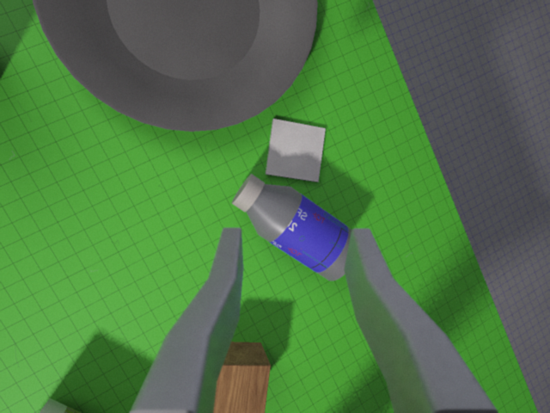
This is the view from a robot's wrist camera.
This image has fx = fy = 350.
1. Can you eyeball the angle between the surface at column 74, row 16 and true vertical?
Roughly 64 deg
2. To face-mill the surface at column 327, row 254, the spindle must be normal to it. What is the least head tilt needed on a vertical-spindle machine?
Roughly 17 deg
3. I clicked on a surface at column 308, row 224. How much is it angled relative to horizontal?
Roughly 9 deg
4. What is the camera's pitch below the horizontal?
Roughly 77 deg
